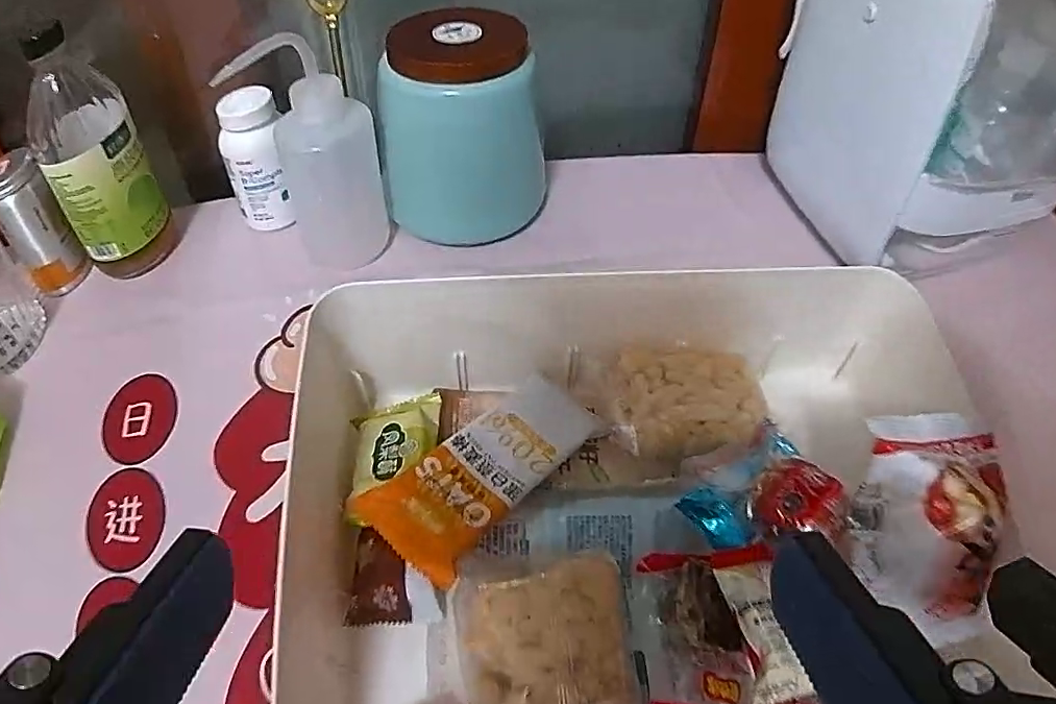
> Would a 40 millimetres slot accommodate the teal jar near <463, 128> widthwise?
No
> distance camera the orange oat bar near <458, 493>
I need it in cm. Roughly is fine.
27
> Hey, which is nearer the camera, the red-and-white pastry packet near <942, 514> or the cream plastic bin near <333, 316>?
red-and-white pastry packet
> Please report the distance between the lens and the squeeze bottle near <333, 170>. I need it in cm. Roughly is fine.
37
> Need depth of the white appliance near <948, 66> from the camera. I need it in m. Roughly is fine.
0.26
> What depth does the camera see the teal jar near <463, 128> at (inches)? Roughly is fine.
14
